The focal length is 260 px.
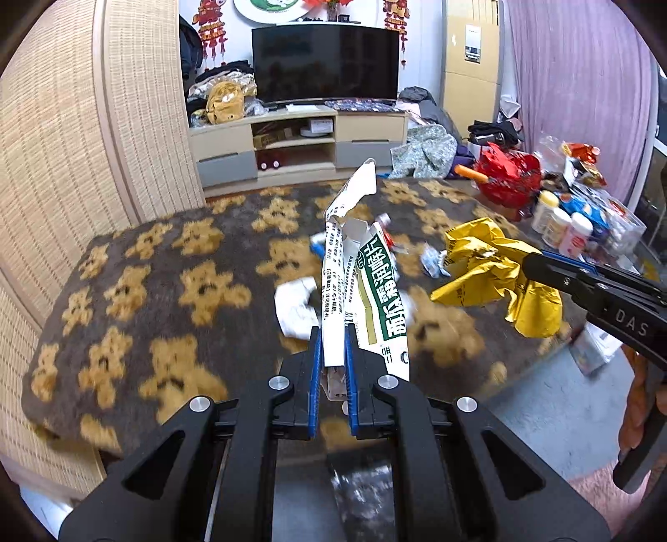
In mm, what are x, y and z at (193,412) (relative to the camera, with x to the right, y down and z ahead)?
(-43, 44, 61)

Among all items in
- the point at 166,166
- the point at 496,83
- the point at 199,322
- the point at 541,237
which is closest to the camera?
the point at 199,322

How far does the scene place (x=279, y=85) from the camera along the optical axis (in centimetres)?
144.5

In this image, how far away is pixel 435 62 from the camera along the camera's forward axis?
152.1cm

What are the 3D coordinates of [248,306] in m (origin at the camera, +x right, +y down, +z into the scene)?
(-0.115, 0.051, 0.329)

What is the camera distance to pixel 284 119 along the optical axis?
147.4 cm

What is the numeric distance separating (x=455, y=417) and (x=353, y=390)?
0.036m

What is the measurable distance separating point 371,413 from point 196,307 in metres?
0.330

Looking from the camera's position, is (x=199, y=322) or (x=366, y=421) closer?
(x=366, y=421)

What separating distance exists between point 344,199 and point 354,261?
37 mm

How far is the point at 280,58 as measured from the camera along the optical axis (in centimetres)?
131.9

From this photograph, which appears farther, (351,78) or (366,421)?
(351,78)

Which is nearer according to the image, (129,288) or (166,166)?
(129,288)

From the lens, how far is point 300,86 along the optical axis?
148.7cm

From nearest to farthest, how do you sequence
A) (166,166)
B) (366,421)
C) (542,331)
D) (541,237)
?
(366,421), (542,331), (541,237), (166,166)

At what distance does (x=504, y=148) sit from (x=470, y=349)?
5.916 ft

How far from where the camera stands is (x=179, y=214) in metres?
0.532

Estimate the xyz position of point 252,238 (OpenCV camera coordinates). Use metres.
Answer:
(-0.148, -0.055, 0.447)

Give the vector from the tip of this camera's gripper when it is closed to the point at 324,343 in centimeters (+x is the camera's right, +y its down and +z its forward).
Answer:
(-0.4, -0.1, -1.9)

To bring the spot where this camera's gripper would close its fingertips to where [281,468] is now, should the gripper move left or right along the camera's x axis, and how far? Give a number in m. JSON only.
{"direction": "left", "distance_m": 0.051}

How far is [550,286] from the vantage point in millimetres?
122

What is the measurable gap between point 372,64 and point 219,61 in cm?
115.8

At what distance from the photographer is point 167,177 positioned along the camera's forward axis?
30.92 inches

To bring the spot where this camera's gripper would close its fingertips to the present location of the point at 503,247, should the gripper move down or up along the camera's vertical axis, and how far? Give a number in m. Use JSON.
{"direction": "up", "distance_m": 0.050}

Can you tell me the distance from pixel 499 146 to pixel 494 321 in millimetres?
1730

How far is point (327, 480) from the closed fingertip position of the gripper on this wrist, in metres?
0.169

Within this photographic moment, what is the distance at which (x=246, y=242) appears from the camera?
43.7 cm
